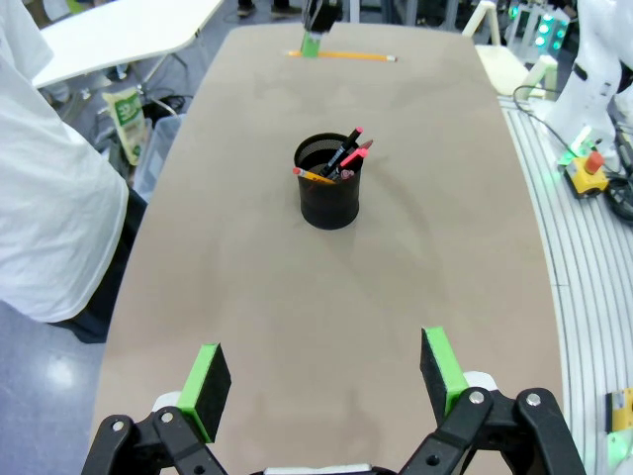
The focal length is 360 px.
In camera coordinates, the pinkish-red pen at (357, 153) has a depth of 39.5 cm.
Judging by eye, pixel (622, 325) is 51.4 cm from the camera.
The range from the camera to pixel (115, 237) is 62.0 cm.
The depth at pixel (179, 450) is 8.2 cm.
The distance between the camera and pixel (144, 115) comes out to 193.6 cm.
